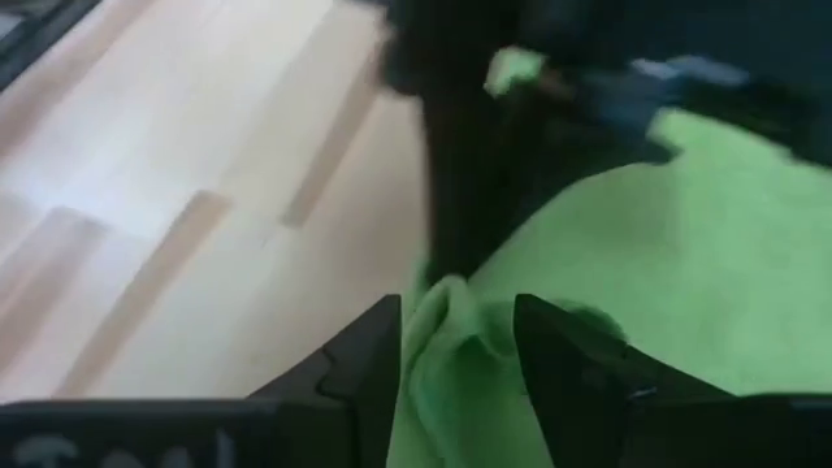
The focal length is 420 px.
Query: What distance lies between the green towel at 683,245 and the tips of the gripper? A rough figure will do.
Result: 11 cm
